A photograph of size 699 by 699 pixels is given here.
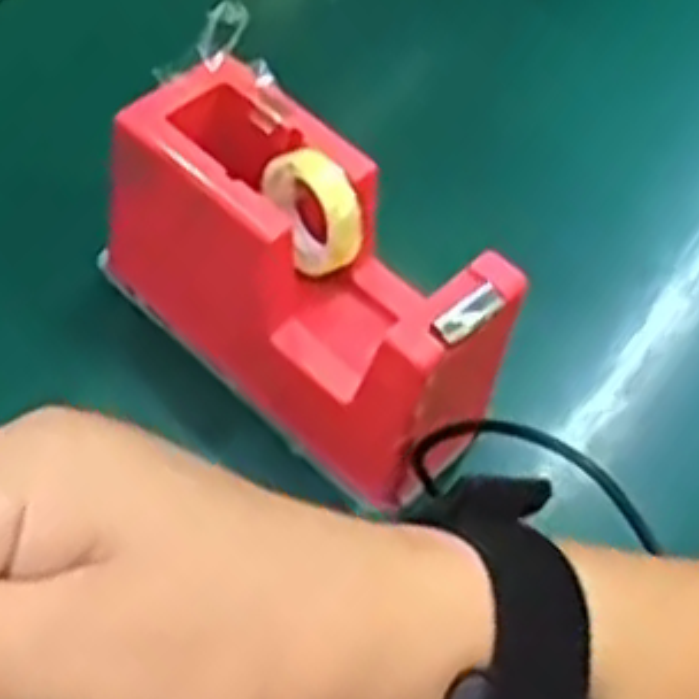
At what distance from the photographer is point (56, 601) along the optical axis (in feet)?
0.769

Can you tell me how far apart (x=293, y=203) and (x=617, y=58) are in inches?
41.86

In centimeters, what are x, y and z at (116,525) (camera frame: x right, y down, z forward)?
(-4.0, 3.0, 23.8)

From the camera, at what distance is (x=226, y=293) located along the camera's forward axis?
0.427 meters

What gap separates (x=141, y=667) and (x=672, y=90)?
1287mm

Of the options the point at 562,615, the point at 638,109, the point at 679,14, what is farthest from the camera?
the point at 638,109

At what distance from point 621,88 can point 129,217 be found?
1095mm

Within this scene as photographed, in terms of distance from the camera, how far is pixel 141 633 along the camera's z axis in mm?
237

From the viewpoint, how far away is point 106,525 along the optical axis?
0.237 metres

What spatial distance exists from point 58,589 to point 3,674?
1.7 centimetres

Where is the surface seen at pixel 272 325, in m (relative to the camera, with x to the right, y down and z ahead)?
(-0.024, -0.007, 0.421)

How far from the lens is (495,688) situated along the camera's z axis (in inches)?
10.35

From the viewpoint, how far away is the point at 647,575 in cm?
30.0

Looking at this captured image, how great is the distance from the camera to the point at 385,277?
0.442 meters

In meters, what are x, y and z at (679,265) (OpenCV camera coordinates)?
(0.363, -0.094, 1.563)

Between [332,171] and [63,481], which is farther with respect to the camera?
[332,171]

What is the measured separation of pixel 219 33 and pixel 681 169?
1.120 m

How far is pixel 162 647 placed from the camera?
23.7 cm

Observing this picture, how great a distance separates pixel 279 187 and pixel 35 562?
0.207m

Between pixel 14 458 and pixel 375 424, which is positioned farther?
pixel 375 424

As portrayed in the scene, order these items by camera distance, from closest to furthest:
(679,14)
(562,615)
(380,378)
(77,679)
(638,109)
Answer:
(77,679)
(562,615)
(380,378)
(679,14)
(638,109)

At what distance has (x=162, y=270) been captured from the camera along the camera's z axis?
441 mm

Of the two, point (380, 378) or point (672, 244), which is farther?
point (672, 244)
